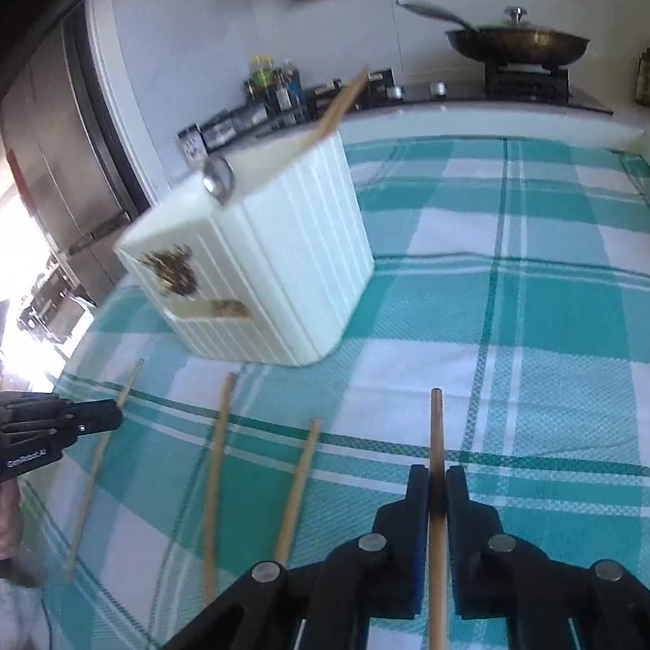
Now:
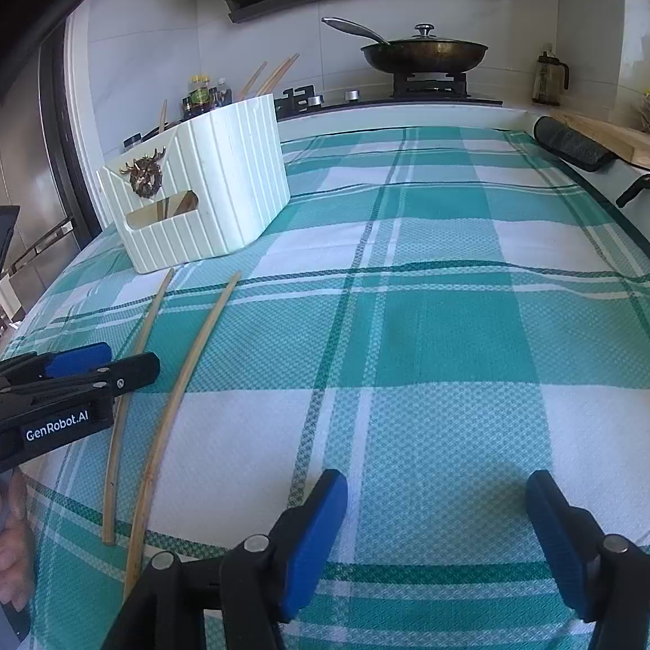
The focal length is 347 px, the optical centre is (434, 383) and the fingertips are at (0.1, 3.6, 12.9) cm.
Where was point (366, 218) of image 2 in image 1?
[476, 338]
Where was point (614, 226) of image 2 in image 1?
out of view
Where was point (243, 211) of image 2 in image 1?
[313, 322]
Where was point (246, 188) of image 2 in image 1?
[314, 292]
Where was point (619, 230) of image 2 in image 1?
out of view
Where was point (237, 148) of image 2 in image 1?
[295, 244]
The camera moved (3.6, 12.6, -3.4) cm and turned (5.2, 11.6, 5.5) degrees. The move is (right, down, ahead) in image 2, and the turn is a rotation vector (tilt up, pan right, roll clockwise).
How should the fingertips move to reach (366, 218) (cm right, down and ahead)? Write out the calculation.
In image 1: (476, 338)
Lens distortion: too large to triangulate
Depth ≈ 25.8 cm
Right of the camera ≈ -5.7 cm
Down from the camera ≈ -13.5 cm
From the fingertips = (right, down, depth) - fingertips = (-5.7, -13.5, 25.8) - (0.1, 3.6, 12.9) = (-5.8, -17.1, 12.9) cm
Is that point where the fingertips would close? no
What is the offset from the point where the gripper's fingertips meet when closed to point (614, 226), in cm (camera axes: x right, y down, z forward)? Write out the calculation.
In image 1: out of view, so can't triangulate
Depth ≈ 24.4 cm
Right of the camera ≈ 15.3 cm
Down from the camera ≈ -13.4 cm
From the fingertips = (right, down, depth) - fingertips = (15.3, -13.4, 24.4) - (0.1, 3.6, 12.9) = (15.2, -17.0, 11.5) cm
Is that point where the fingertips would close? no
